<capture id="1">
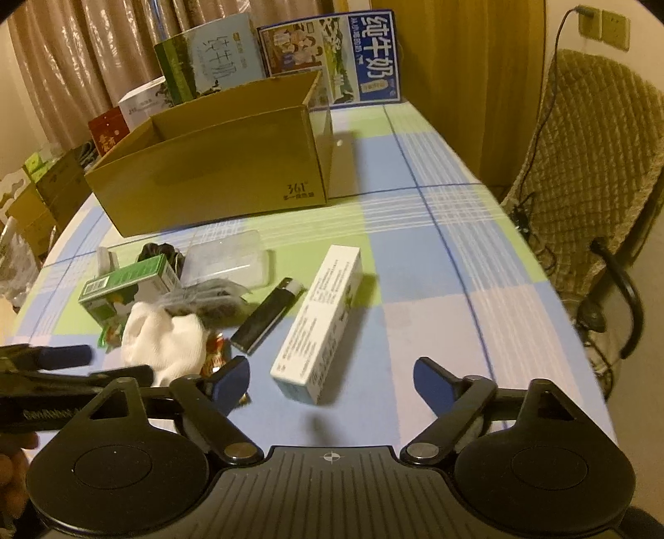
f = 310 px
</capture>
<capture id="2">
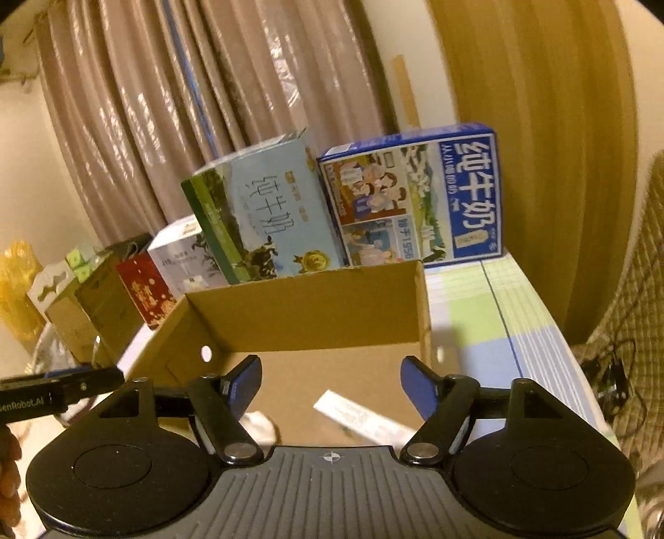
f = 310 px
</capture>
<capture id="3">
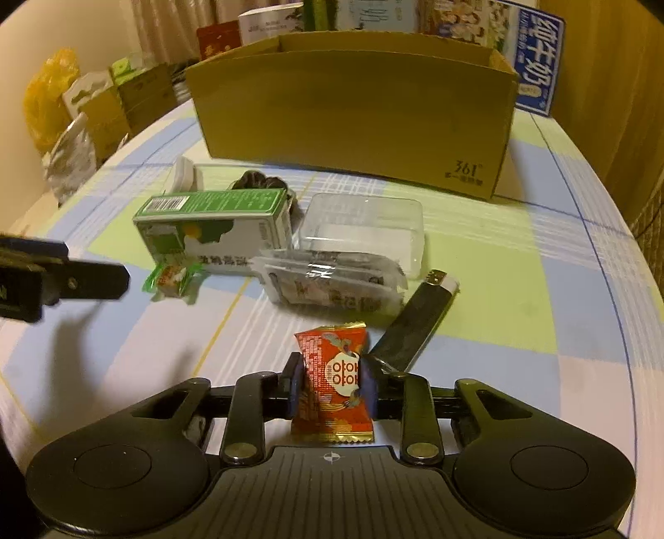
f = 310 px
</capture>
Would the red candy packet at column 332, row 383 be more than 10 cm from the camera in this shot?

yep

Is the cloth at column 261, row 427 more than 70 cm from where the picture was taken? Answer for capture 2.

nope

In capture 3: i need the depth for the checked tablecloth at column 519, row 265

21.4 cm.

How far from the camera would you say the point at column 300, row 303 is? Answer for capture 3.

It's roughly 19.0 cm from the lens.

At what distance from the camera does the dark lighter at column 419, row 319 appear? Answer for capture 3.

Approximately 18.2 cm.

